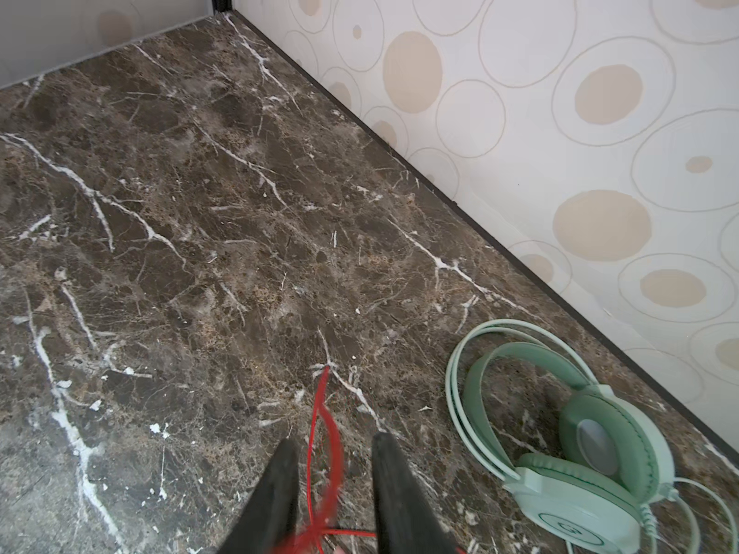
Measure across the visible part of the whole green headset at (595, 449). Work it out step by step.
Actual span ≈ 15.6 cm
Edges: (532, 520), (634, 407)
Span in pixels = √((634 - 532)² + (520 - 407)²) = 152 px
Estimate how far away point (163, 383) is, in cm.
33.2
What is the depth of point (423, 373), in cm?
39.1
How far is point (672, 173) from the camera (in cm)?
33.7
